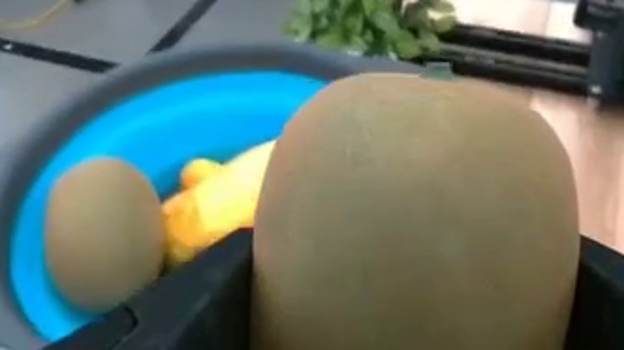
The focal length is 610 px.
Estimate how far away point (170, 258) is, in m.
0.285
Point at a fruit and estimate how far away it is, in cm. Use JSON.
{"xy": [416, 243], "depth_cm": 7.7}
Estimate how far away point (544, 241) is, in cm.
8.1
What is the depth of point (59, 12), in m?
2.356
